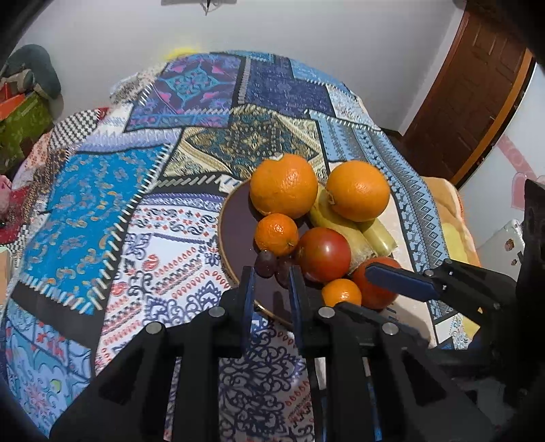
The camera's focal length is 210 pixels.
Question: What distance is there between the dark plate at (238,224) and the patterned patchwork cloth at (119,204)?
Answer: about 14.5 cm

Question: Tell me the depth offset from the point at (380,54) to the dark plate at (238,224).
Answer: about -90.7 cm

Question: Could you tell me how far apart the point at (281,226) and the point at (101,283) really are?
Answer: about 16.9 cm

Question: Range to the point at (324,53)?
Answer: about 105.8 cm

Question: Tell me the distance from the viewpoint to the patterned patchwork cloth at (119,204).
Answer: about 19.1 cm

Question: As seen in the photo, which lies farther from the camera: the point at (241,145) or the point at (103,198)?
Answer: the point at (241,145)

